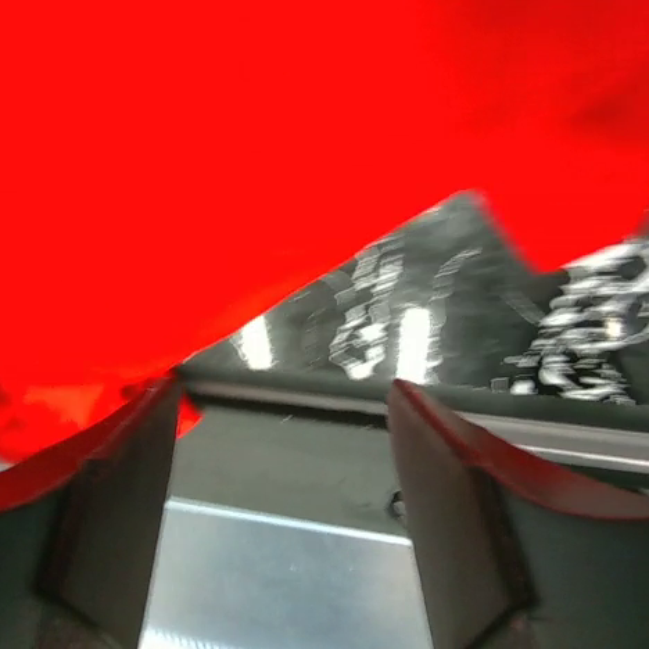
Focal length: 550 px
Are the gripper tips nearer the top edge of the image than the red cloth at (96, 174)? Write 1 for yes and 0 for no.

0.

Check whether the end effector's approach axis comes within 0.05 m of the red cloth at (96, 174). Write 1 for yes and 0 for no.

0

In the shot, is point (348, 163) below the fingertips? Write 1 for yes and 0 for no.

0.

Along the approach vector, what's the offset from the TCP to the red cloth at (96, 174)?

13.3 cm.

